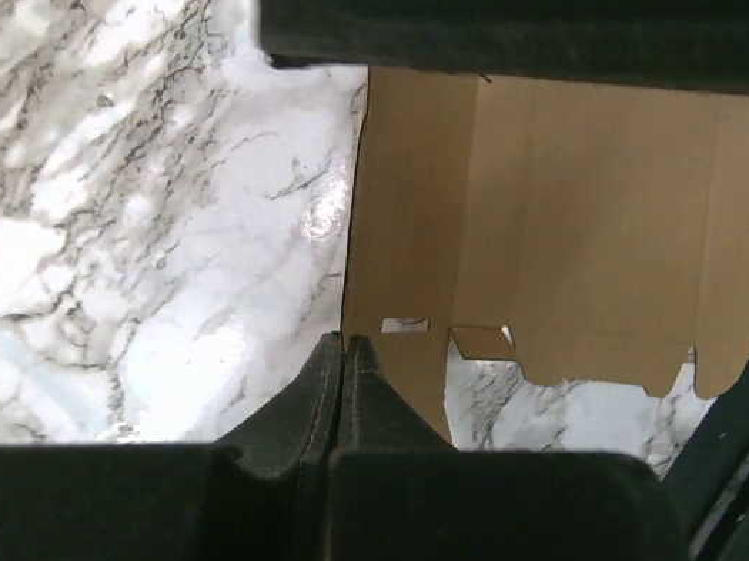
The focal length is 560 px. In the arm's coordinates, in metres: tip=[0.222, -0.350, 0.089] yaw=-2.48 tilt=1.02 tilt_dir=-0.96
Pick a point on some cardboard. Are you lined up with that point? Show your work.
Cardboard: at (569, 229)
Going straight down, the gripper lands at: (339, 351)
Error right in the picture: about 0.086 m
Error up in the picture: about 0.046 m
Picture right, in the arm's axes = (cos(yaw), sin(yaw)) = (cos(-2.48), sin(-2.48)) = (-0.789, -0.614)
Picture up, in the arm's axes = (-sin(yaw), cos(yaw)) = (0.614, -0.789)
Move = error right * picture right + error up * picture up = 0.086 * (-0.789, -0.614) + 0.046 * (0.614, -0.789) = (-0.040, -0.089) m
New position = tip + move = (0.222, -0.350) + (-0.040, -0.089) = (0.182, -0.439) m
Length of the move = sqrt((-0.040)^2 + (-0.089)^2) = 0.098 m
Lined up (within 0.02 m)? 0.098 >= 0.02, so no
